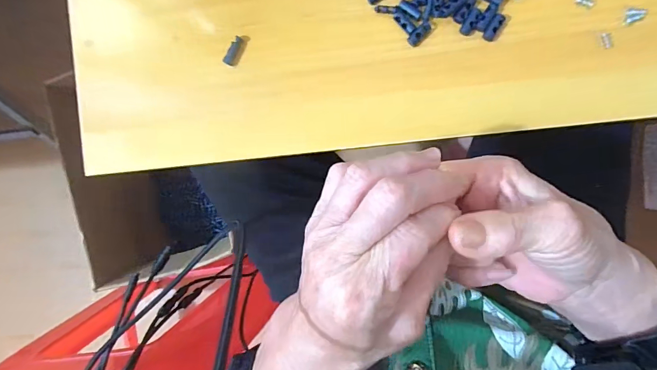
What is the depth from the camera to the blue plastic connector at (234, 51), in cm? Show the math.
Edge pixels: (241, 37), (227, 65)
True size across the view ≈ 2.5 cm
Size in pixels = √((241 - 227)² + (65 - 37)²) = 31 px
Focal length ≈ 380 px
Depth = focal length × true size / size in pixels = 380 × 2.5 / 31 = 30.6 cm
